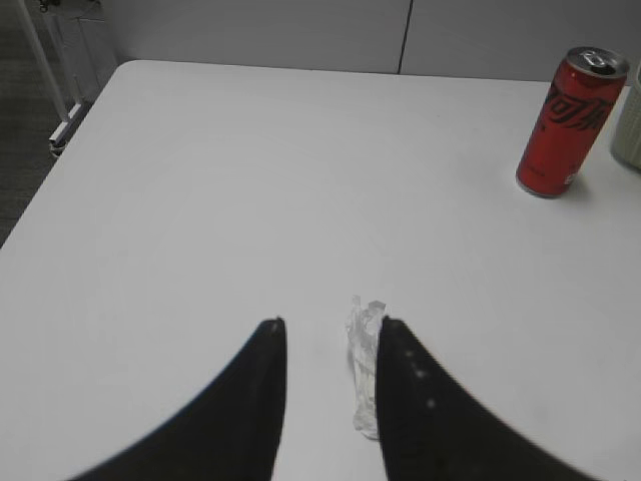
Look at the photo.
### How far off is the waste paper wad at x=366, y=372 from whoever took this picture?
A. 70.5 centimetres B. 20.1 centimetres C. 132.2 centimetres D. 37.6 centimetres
D

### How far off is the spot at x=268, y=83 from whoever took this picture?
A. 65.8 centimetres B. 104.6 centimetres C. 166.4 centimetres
A

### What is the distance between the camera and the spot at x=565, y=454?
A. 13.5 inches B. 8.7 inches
A

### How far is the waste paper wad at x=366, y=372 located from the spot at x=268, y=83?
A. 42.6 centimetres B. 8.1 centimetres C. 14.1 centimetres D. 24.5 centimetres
A

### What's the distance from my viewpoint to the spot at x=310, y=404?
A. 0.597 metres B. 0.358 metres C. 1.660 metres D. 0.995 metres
B

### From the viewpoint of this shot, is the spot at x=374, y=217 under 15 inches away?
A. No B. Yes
A

